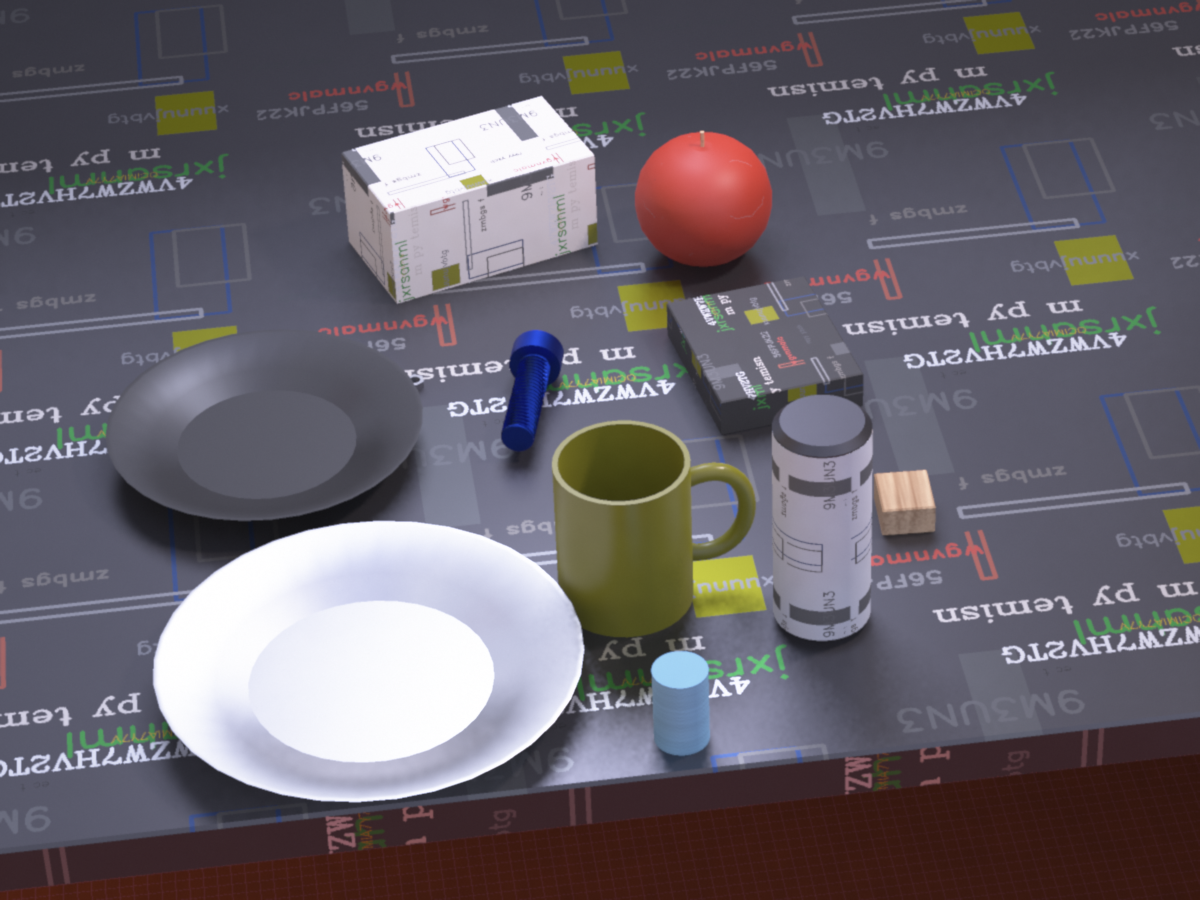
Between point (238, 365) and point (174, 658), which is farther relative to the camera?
point (238, 365)

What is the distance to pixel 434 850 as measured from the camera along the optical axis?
120.06 inches

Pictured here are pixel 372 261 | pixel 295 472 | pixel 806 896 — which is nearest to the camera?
pixel 295 472

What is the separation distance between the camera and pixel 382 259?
92.25 inches

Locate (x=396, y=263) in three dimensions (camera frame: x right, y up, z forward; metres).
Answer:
(-0.124, 0.113, 2.325)

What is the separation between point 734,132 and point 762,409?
31.9cm

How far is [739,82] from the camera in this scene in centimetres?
253.3

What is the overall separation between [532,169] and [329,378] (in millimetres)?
188

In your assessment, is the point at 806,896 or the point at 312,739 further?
the point at 806,896

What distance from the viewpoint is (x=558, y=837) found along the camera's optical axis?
3.06 m

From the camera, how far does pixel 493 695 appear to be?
2043 millimetres

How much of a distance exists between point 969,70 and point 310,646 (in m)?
0.70

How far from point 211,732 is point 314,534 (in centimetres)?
16.4

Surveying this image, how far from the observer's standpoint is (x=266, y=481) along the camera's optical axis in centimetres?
220.0

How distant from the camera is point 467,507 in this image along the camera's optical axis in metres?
2.18

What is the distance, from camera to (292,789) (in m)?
1.97

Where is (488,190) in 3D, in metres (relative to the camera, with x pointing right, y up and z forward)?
(-0.068, 0.158, 2.325)
